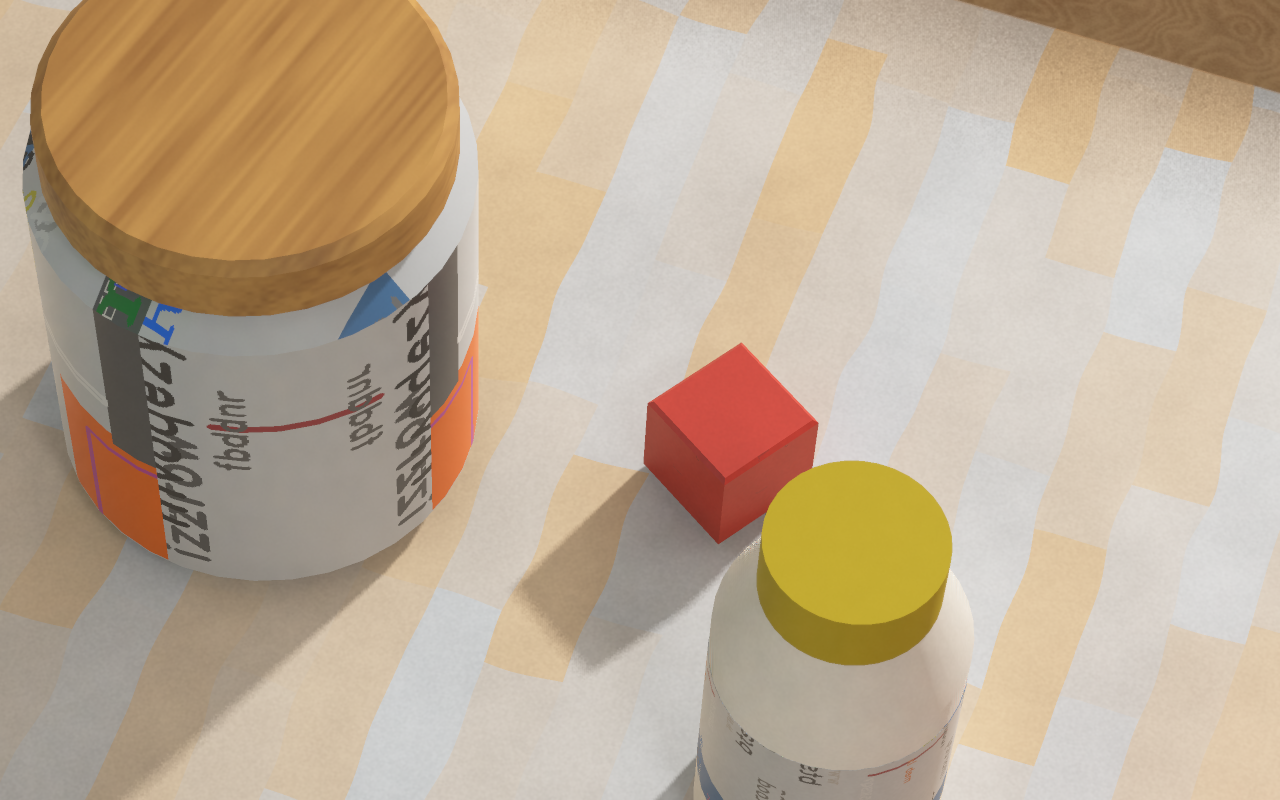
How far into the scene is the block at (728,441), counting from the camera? 27 inches.
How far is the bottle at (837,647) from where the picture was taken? 23 inches.
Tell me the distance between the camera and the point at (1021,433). 28 inches.
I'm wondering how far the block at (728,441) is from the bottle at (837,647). 4 inches.
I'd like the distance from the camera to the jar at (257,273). 24 inches.
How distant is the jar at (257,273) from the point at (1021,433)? 7 inches.
